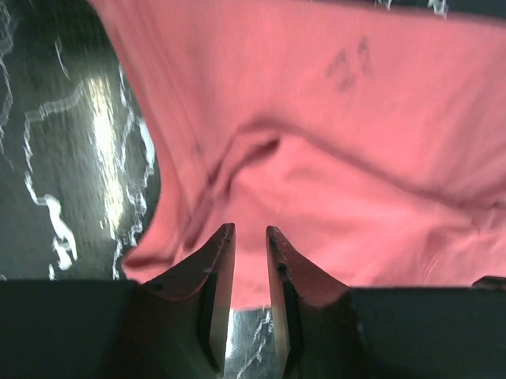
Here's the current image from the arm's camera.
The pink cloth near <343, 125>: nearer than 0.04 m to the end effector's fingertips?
No.

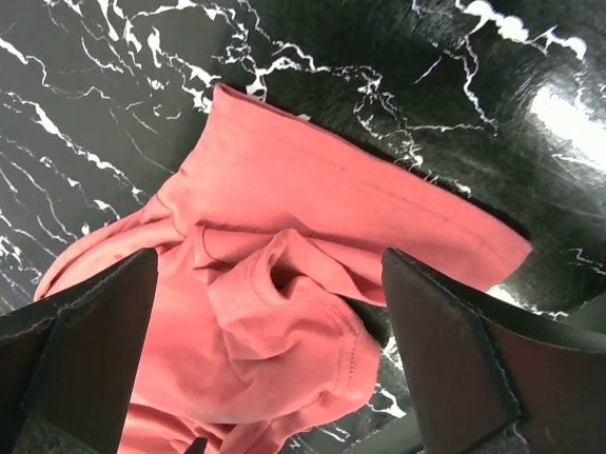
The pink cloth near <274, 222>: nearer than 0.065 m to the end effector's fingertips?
No.

